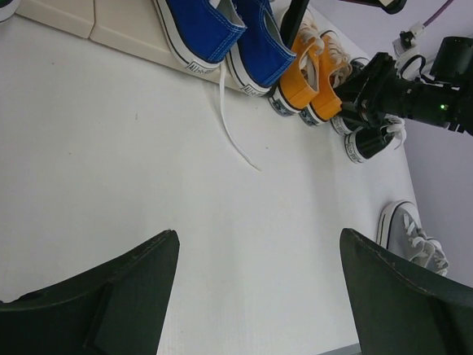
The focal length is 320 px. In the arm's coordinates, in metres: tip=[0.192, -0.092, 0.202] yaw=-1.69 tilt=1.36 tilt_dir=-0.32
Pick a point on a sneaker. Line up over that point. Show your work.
Sneaker: at (201, 30)
Where the gripper would land: (113, 281)
Error right in the image ~ 0.015 m
Error up in the image ~ 0.250 m
Image right, in the arm's axes = (cos(yaw), sin(yaw)) = (cos(-1.69), sin(-1.69)) = (-0.119, -0.993)
Image up, in the arm's axes = (-sin(yaw), cos(yaw)) = (0.993, -0.119)
Move = error right * image right + error up * image up = 0.015 * (-0.119, -0.993) + 0.250 * (0.993, -0.119) = (0.246, -0.045) m
Target = tip + move = (0.192, -0.092) + (0.246, -0.045) = (0.438, -0.137) m
Length of the move = sqrt(0.246**2 + (-0.045)**2) = 0.250 m
Already lined up (within 0.02 m)? 0.250 >= 0.02, so no
